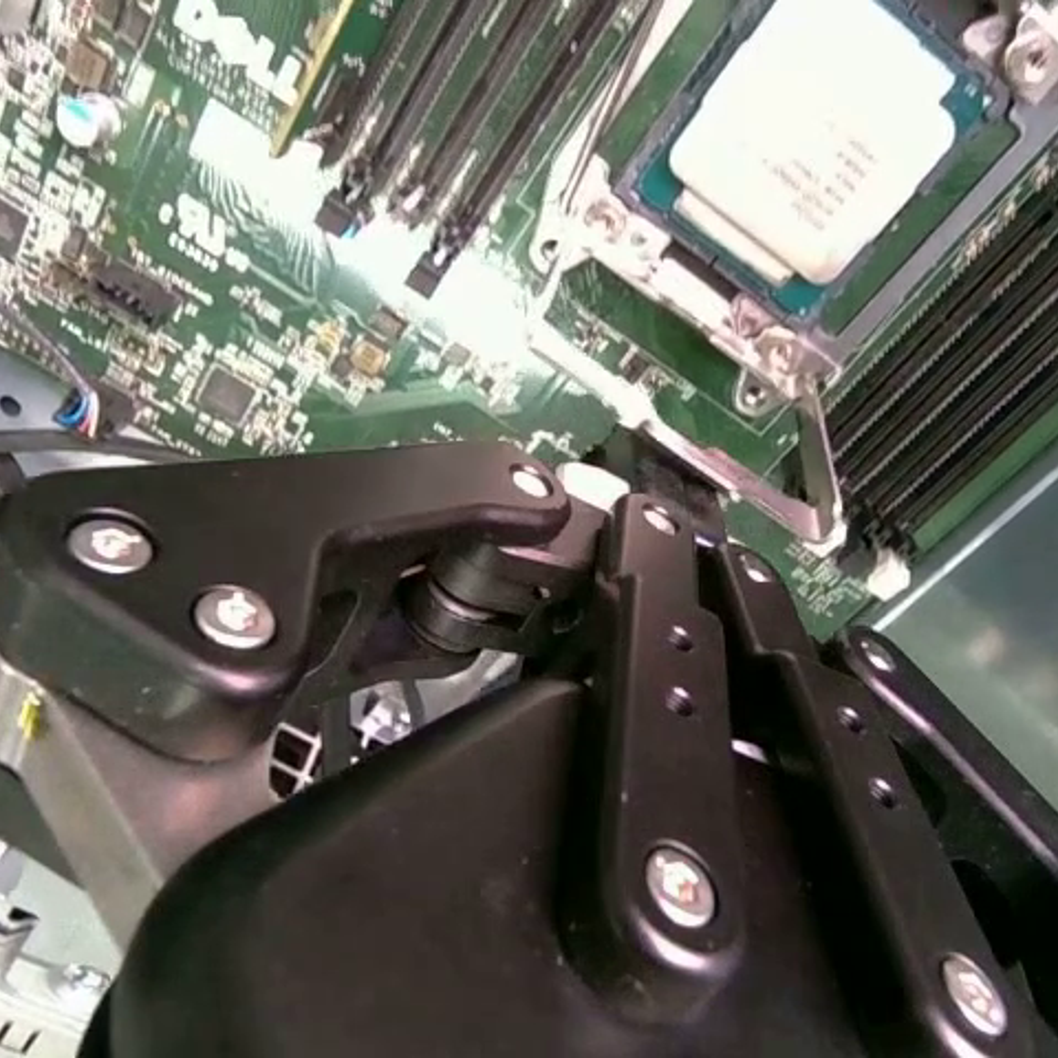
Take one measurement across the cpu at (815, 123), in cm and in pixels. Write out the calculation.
Physical size ~ 4.3 cm
Edges: (733, 60), (909, 196)
Size in the image = sqrt((909 - 733)**2 + (196 - 60)**2) = 222 px
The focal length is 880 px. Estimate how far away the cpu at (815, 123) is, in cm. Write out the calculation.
Distance = focal length * physical size / size in the image = 880 * 4.3 / 222 = 17.0 cm
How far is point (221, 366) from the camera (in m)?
0.205
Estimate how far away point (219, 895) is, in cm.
5.6
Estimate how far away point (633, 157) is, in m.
0.173
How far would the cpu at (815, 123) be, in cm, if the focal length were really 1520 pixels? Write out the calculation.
Distance = focal length * physical size / size in the image = 1520 * 4.3 / 222 = 29.4 cm
